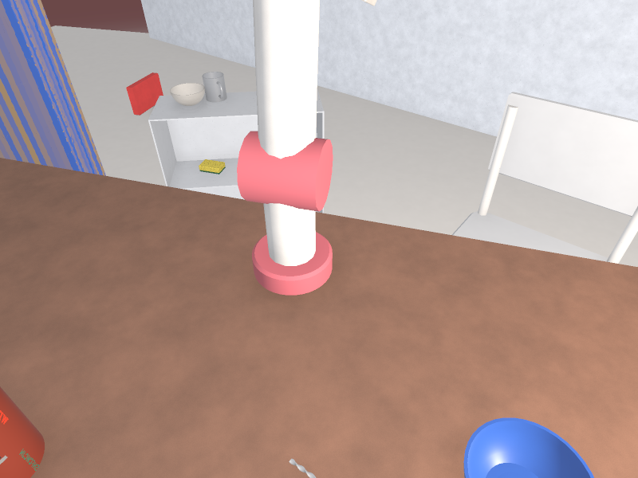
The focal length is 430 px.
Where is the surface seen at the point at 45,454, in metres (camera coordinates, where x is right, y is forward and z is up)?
(-0.263, 0.413, -0.207)

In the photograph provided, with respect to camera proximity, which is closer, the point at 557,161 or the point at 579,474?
the point at 579,474

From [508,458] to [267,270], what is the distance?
1.093 feet

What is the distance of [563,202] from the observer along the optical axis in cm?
223.7

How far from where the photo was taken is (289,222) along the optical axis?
20.43 inches

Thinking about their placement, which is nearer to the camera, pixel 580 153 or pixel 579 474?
pixel 579 474

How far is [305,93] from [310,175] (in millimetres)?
84

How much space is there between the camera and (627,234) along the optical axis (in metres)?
1.135

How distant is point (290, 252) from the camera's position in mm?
550

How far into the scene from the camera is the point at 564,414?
441 mm

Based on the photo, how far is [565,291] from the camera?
573 mm

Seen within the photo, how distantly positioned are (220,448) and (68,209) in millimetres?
516

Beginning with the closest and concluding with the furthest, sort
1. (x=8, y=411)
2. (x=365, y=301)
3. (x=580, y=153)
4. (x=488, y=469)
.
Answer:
(x=8, y=411) → (x=488, y=469) → (x=365, y=301) → (x=580, y=153)

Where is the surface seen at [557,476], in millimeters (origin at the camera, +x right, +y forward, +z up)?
(212, 382, -212)

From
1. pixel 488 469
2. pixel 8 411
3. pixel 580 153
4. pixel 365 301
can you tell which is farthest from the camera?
pixel 580 153

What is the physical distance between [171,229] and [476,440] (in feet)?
1.698

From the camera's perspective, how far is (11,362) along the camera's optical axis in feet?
1.618

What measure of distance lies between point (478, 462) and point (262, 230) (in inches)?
16.90

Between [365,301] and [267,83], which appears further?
[365,301]

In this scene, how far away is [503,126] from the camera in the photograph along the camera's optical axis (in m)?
1.198

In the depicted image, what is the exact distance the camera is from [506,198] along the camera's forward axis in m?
2.269

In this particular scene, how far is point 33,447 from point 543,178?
4.151ft

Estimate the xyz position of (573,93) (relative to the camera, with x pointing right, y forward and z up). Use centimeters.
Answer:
(143.2, 242.3, 82.0)
